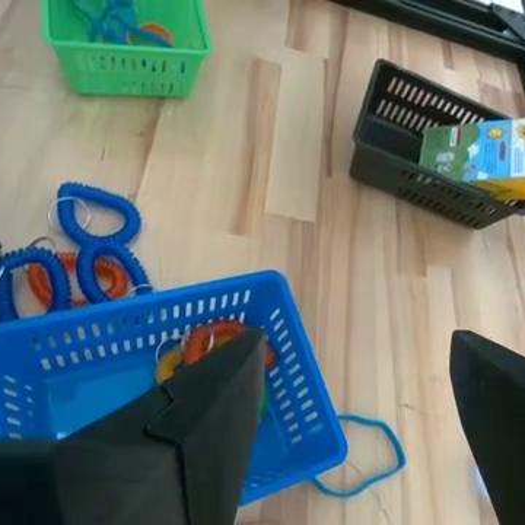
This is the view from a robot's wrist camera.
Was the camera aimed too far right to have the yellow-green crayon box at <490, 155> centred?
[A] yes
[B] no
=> B
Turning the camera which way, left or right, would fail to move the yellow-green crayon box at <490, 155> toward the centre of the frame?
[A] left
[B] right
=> A
